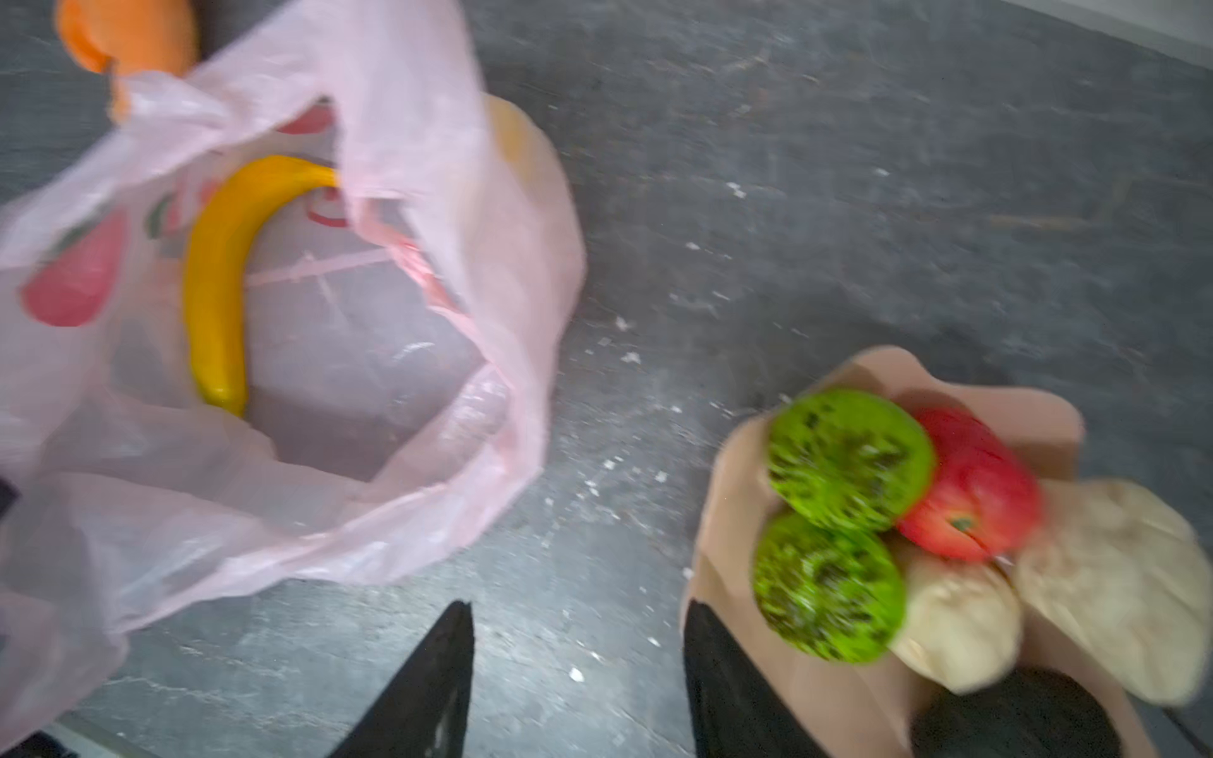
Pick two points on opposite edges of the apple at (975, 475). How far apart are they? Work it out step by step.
Actual size ≈ 6.7 cm
Edges: (962, 560), (984, 426)
Apparent size = √((984 − 962)² + (560 − 426)²) = 136 px
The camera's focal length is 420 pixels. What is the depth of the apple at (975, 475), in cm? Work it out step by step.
Distance from the camera = focal length × actual size / apparent size = 420 × 6.7 / 136 = 20.7 cm
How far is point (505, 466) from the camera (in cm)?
19.6
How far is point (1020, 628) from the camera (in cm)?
22.2
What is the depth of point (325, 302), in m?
0.317
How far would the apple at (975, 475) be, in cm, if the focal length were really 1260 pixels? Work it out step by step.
Distance from the camera = focal length × actual size / apparent size = 1260 × 6.7 / 136 = 62.1 cm
